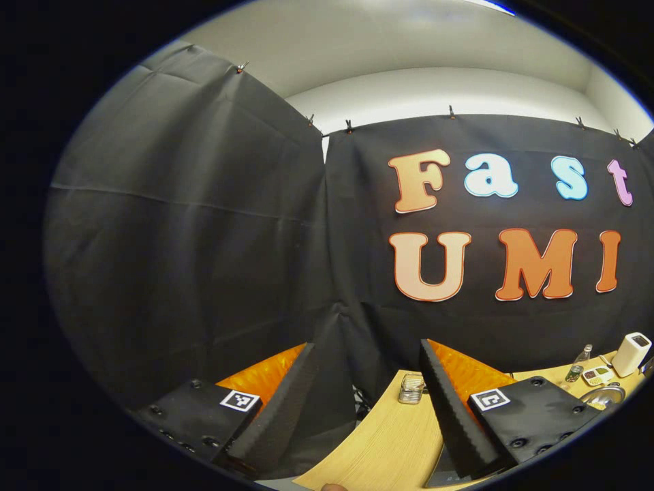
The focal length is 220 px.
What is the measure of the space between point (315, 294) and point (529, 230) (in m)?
0.888

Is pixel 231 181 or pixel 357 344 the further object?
pixel 357 344

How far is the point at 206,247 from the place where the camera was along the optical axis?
0.496 metres

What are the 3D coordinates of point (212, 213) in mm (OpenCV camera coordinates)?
(-311, -97, 522)

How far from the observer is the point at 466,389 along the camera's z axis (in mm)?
63

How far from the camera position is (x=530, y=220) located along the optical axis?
0.529m

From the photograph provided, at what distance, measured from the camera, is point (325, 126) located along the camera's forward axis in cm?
122.9

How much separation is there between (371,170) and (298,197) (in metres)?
0.367

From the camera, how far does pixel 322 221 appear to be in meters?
1.003

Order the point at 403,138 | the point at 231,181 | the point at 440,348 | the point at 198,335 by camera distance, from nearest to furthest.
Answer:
the point at 440,348
the point at 198,335
the point at 231,181
the point at 403,138

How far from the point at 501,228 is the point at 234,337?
945 mm

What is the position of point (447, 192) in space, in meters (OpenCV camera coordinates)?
(0.453, -0.236, 0.721)

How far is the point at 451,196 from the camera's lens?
710mm

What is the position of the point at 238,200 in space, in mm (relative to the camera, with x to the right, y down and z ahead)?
(-269, -151, 603)

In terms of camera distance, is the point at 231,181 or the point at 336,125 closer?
the point at 231,181

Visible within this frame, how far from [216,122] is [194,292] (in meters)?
0.559

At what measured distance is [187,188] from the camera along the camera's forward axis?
0.456 m

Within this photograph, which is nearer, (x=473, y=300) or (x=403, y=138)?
(x=473, y=300)

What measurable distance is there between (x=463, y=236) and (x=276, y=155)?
30.97 inches

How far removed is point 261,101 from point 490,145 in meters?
0.982

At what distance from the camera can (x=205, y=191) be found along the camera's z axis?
19.91 inches

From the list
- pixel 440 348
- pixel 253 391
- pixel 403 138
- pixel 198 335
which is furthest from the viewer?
pixel 403 138

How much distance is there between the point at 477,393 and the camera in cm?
5.5
